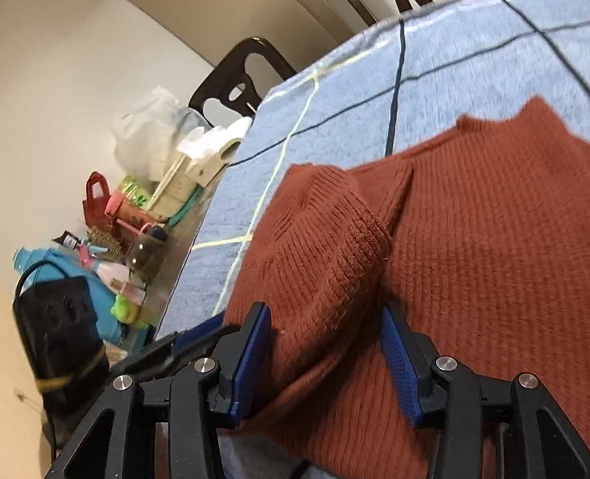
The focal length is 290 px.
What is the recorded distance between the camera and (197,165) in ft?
2.008

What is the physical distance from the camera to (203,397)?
67 mm

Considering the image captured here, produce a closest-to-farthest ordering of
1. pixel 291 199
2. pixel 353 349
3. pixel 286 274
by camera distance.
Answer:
pixel 353 349 < pixel 286 274 < pixel 291 199

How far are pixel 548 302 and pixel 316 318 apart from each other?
0.299 ft

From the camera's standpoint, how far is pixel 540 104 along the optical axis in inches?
4.09

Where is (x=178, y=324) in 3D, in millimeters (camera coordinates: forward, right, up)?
(328, -148, -106)

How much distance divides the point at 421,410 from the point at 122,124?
3.304ft

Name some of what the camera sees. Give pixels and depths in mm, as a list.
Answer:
- jar (133,224): 781 mm

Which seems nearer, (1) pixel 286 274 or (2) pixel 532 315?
(2) pixel 532 315

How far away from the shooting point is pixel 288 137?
0.376 m

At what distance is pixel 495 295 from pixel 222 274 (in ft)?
0.873

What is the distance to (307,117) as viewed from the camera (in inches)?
14.69

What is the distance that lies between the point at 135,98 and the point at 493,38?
1163 mm

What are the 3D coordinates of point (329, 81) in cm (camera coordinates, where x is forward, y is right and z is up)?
(39.0, 4.9, 24.2)

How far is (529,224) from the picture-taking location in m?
0.090

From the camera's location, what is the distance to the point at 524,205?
9.5cm

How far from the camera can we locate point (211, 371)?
78 mm

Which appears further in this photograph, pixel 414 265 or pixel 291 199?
pixel 291 199
